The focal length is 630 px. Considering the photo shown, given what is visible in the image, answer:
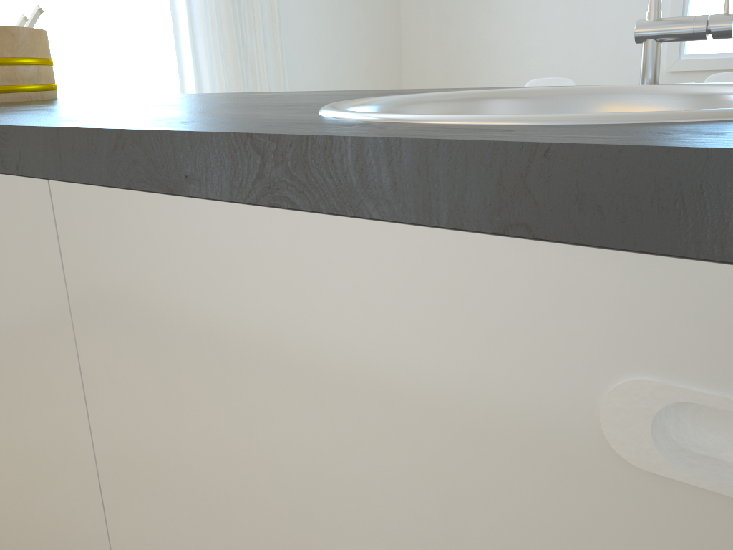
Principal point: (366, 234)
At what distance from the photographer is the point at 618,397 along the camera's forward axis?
26 cm

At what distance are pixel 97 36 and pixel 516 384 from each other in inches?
123

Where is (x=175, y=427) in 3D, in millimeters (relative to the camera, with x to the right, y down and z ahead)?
(-139, 140, 461)

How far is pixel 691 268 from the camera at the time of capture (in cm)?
23

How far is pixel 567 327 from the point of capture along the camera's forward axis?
0.27 meters

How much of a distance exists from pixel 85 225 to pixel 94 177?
0.04 meters

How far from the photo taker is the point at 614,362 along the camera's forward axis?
26 centimetres

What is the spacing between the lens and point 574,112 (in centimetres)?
68

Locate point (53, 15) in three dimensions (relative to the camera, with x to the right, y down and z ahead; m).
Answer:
(-1.37, -0.96, 2.76)

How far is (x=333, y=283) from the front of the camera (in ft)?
1.11

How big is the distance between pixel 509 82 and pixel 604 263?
14.3 ft

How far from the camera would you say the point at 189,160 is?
0.38 m

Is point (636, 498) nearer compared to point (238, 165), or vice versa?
point (636, 498)

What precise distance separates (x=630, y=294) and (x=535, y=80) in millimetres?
3392

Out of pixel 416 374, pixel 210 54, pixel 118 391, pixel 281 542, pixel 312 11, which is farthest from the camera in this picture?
pixel 312 11

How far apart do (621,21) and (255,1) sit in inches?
87.1

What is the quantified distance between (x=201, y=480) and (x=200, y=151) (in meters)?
0.24

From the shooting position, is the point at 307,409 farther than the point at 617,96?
No

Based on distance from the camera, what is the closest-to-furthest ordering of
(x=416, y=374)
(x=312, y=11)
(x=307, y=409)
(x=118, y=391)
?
(x=416, y=374) < (x=307, y=409) < (x=118, y=391) < (x=312, y=11)

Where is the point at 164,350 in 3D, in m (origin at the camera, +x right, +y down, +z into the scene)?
(-0.14, 0.08, 0.45)

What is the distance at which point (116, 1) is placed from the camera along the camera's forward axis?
2.99m

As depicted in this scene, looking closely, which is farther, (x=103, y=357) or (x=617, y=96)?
(x=617, y=96)

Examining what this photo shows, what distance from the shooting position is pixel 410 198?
0.30 meters
